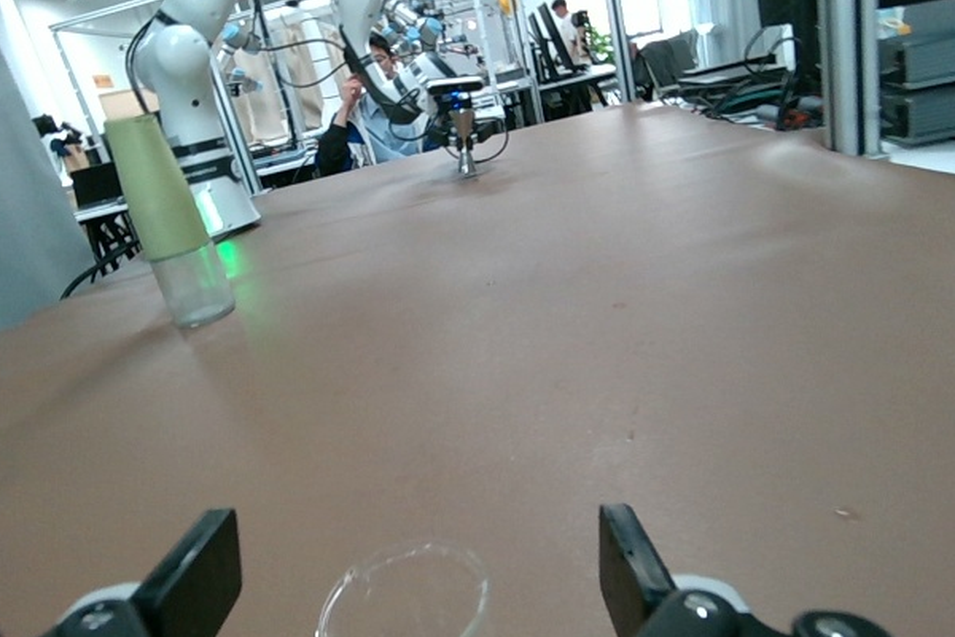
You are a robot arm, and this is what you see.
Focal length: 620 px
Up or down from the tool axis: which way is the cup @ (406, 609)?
down
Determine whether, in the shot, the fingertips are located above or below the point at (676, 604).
above
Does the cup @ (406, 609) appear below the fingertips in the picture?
yes
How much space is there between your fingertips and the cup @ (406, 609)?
113 mm
